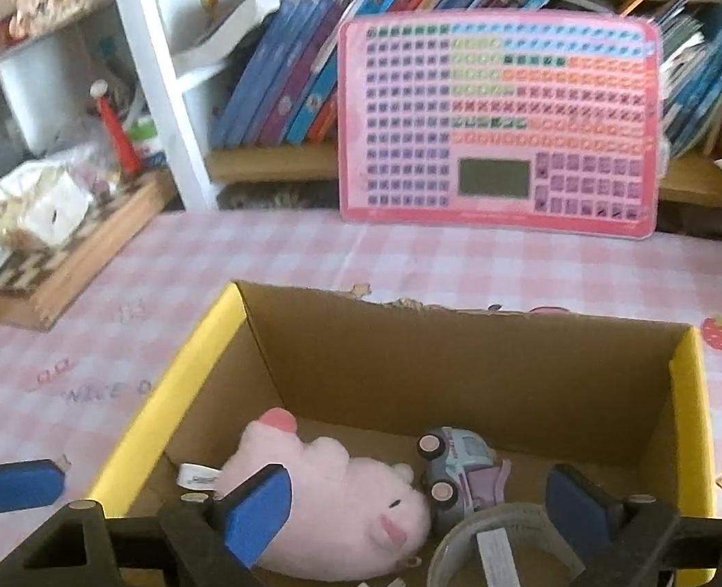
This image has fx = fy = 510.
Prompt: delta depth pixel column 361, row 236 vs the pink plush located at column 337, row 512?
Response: Approx. 29.0cm.

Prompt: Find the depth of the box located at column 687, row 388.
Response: Approx. 17.8cm.

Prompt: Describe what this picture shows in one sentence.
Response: A cardboard box with yellow edges sits on a pink checked tablecloth, holding a pink plush toy, a toy car and a roll of tape, with gripper fingers in front and books on a shelf behind.

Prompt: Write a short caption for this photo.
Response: Toys and tape in a cardboard box

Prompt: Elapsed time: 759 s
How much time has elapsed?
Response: 759 s

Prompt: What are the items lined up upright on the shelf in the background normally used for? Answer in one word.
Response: Reading

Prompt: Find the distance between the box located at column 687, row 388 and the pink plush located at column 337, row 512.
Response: Approx. 16.6cm.

